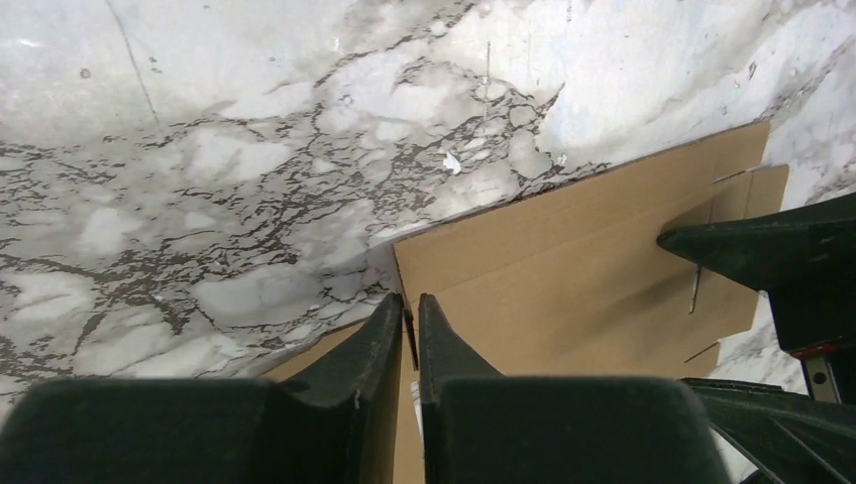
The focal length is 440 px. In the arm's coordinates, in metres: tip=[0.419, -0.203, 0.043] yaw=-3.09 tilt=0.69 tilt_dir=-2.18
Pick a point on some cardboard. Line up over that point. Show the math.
Cardboard: pixel (548, 272)
Where the gripper would land: (384, 276)
Gap right in the image ≈ 0.083 m
Gap up in the image ≈ -0.014 m
Image right, in the arm's axes = (cos(yaw), sin(yaw)) = (cos(-3.09), sin(-3.09)) = (-0.999, -0.052)
Image up, in the arm's axes = (-sin(yaw), cos(yaw)) = (0.052, -0.999)
Move = gap right * image right + gap up * image up = 0.083 * (-0.999, -0.052) + (-0.014) * (0.052, -0.999) = (-0.084, 0.010) m
Goal = tip + move = (0.419, -0.203) + (-0.084, 0.010) = (0.335, -0.193) m
Length of the move = sqrt((-0.084)^2 + 0.010^2) = 0.085 m
Already lined up (within 0.02 m)? 0.085 >= 0.02, so no
